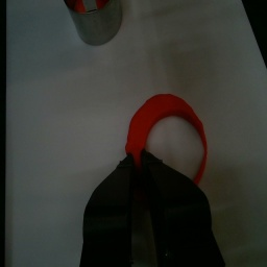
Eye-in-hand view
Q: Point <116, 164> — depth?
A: 14.9 centimeters
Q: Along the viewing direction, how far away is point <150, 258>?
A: 13.0 centimeters
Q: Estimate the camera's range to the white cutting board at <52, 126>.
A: 16.2 centimeters
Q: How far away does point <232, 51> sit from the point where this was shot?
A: 16.3 centimeters
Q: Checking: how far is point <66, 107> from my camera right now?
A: 16.4 centimeters
